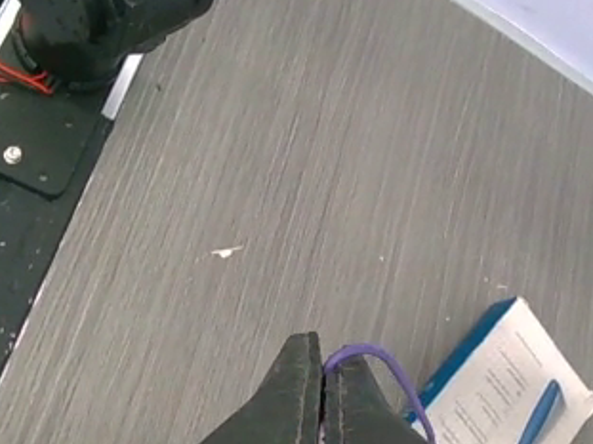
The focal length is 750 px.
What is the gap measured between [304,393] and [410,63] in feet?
1.840

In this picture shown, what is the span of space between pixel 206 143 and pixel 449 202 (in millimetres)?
209

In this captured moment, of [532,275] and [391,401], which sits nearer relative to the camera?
[391,401]

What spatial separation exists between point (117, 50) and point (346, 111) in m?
0.232

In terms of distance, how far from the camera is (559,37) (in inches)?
30.21

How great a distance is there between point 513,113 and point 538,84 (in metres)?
0.052

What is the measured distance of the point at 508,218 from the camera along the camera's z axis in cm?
63.9

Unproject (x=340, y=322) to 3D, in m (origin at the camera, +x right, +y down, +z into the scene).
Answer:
(0.032, 0.073, 0.535)

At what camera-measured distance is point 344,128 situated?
1.927 feet

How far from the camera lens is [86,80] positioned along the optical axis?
0.480 meters

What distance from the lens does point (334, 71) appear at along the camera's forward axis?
600mm

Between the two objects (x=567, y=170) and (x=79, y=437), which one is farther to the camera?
(x=567, y=170)

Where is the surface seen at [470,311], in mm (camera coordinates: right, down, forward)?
(140, 72, 591)

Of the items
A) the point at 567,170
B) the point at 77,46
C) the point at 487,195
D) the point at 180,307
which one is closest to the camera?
the point at 77,46

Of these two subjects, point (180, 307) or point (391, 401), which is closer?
point (180, 307)

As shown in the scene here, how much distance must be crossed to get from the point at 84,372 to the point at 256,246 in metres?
0.144

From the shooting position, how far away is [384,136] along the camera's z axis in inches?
23.75

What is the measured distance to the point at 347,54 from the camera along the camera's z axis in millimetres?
612

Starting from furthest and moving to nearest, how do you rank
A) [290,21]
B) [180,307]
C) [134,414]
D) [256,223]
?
1. [290,21]
2. [256,223]
3. [180,307]
4. [134,414]

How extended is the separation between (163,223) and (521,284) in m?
0.310

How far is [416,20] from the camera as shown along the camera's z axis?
25.92 inches

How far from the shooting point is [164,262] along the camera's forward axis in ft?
1.610

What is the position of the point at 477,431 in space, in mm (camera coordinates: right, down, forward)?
(130, 150, 519)
